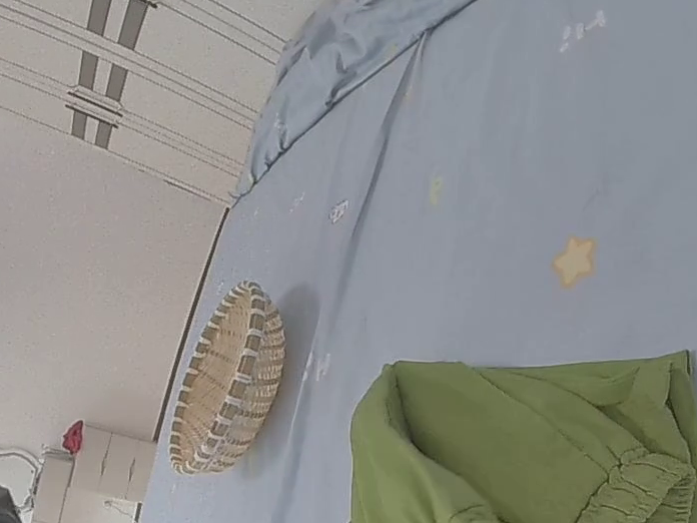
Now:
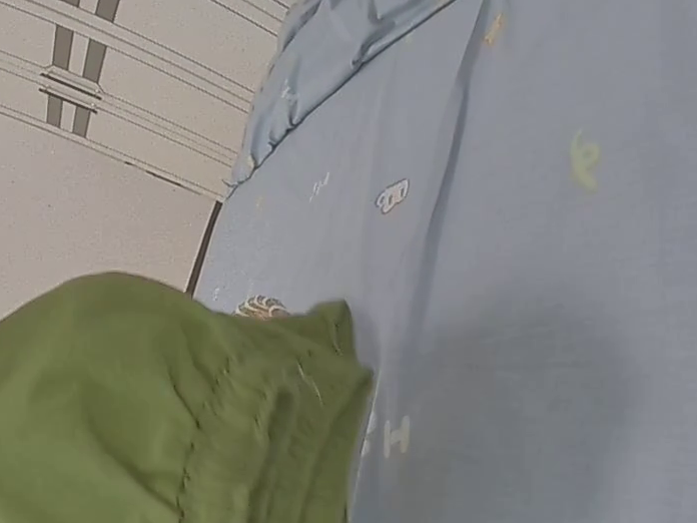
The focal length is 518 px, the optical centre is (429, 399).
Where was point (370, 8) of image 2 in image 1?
[337, 61]
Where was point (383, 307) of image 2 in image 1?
[324, 287]
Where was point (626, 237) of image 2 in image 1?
[444, 235]
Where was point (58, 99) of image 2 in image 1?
[83, 115]
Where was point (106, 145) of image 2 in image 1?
[126, 156]
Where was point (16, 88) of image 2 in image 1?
[44, 104]
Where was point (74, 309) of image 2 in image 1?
moved
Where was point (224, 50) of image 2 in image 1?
[231, 76]
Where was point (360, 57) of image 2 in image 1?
[330, 99]
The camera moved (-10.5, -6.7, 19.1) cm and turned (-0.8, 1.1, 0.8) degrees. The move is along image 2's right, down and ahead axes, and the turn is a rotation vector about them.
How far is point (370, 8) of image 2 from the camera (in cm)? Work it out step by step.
In image 1: (337, 61)
Lens distortion: too large to triangulate
Depth by eye: about 62.2 cm
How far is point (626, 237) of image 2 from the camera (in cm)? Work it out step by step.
In image 1: (444, 235)
Lens distortion: too large to triangulate
Depth by eye: about 26.7 cm
